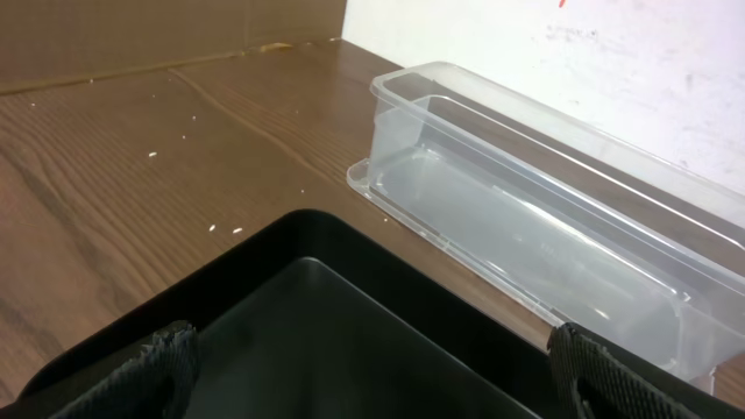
Distance between end-effector fingertips and the black tray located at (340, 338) in cm? Just the number.
Answer:
15.3
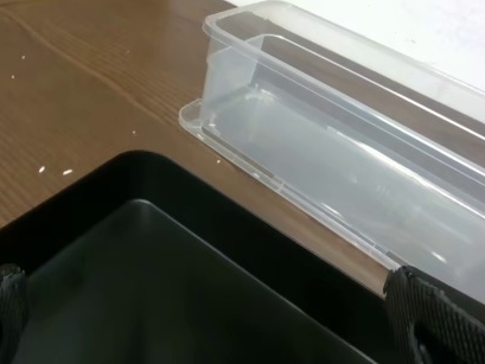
Distance between end-effector fingertips and the black tray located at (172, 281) in cm? Just the number.
Answer:
15.3
